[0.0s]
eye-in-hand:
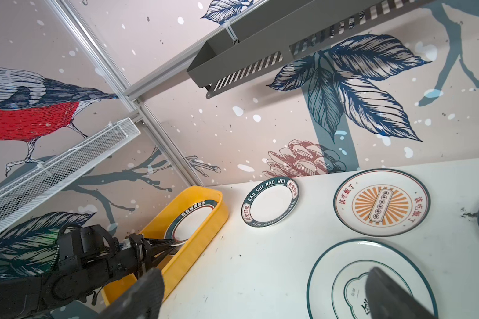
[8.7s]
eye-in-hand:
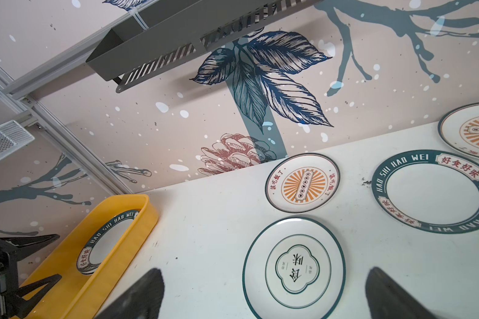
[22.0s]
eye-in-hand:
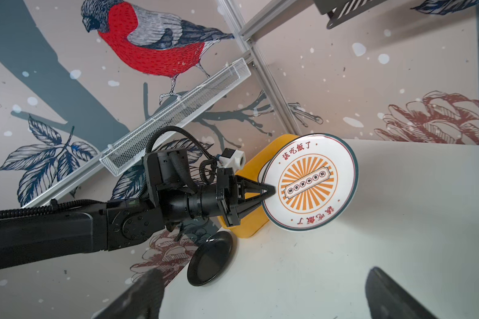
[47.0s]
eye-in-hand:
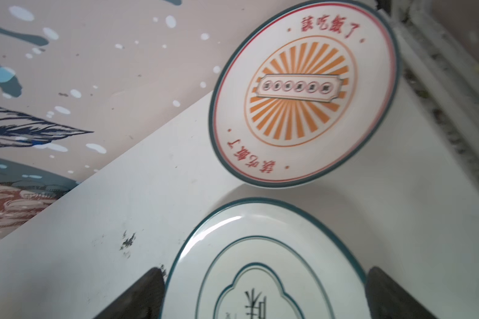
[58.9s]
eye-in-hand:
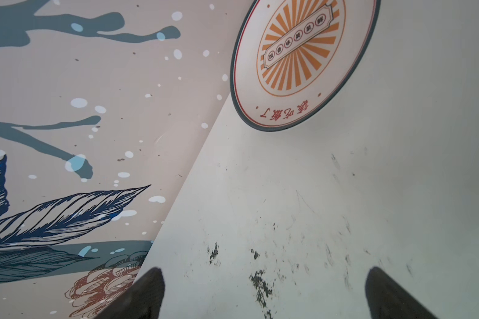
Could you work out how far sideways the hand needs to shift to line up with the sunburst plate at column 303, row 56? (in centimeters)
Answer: 4.2 right
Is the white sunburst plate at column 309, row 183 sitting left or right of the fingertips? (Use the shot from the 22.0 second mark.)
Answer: right
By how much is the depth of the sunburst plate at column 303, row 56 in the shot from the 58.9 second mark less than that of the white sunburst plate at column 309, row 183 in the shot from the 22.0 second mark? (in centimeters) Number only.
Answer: 16.6
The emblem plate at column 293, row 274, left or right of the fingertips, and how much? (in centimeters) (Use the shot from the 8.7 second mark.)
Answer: 5.2 right
